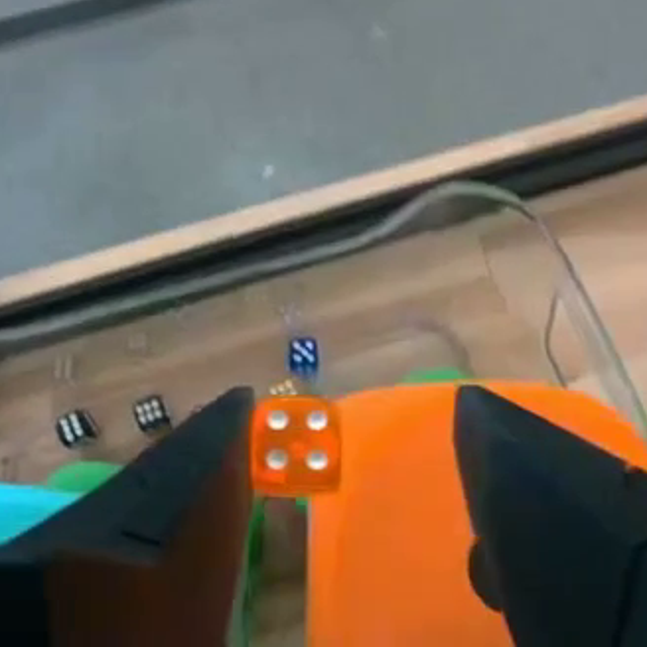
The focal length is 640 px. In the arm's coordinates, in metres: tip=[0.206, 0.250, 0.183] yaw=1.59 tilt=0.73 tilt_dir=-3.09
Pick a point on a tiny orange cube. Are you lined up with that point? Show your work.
Tiny orange cube: at (296, 442)
Where the gripper would land if lowered straight down: (353, 442)
Offset right in the image ≈ -0.011 m
Offset up in the image ≈ -0.007 m
Image right, in the arm's axes = (cos(yaw), sin(yaw)) = (cos(1.59), sin(1.59)) = (-0.019, 1.000)
Image up, in the arm's axes = (-sin(yaw), cos(yaw)) = (-1.000, -0.019)
Move = offset right × image right + offset up × image up = -0.011 × (-0.019, 1.000) + (-0.007) × (-1.000, -0.019) = (0.007, -0.011) m
Target = tip + move = (0.206, 0.250) + (0.007, -0.011) = (0.213, 0.239) m
Length of the move = √(0.007² + (-0.011)²) = 0.013 m
Lined up (within 0.02 m)? 0.013 < 0.02, so yes
